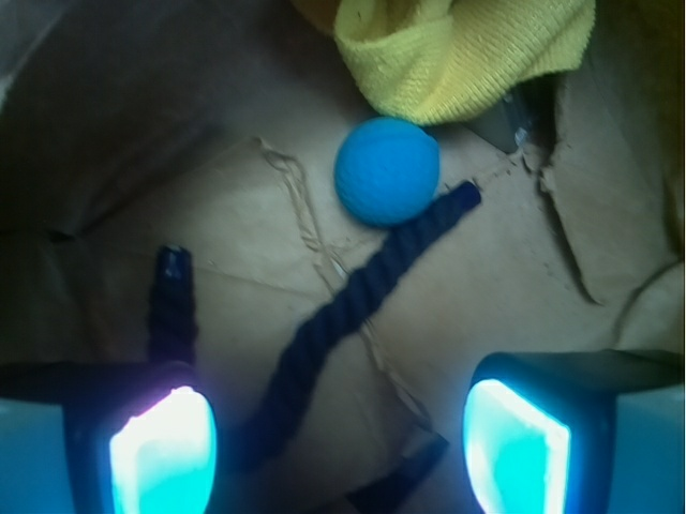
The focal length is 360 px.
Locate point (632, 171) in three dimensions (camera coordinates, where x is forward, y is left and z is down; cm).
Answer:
(17.0, -15.9, -4.7)

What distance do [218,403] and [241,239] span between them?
0.08 m

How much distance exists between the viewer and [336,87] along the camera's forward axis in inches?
6.50

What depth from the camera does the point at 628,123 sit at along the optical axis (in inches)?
6.60

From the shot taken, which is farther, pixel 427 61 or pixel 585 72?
pixel 585 72

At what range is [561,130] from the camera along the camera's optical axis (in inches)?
5.91

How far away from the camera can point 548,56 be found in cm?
12.1

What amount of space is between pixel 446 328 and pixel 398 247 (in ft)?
0.16

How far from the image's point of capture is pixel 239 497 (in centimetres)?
16.3

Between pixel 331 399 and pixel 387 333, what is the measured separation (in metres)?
0.04

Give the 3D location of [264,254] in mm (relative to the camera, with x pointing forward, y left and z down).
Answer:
(164, 29, -3)

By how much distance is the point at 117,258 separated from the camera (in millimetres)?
159

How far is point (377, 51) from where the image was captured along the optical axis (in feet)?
0.36

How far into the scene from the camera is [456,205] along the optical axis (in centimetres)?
15.7

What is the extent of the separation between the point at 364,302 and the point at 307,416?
0.06 metres

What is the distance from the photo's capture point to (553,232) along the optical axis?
170 millimetres

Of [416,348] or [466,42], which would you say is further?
[416,348]

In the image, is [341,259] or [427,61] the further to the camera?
[341,259]

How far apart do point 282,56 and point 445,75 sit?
0.231 ft

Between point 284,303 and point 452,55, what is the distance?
0.407 ft

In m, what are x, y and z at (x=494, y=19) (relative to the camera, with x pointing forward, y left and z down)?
(0.119, -0.060, -0.086)
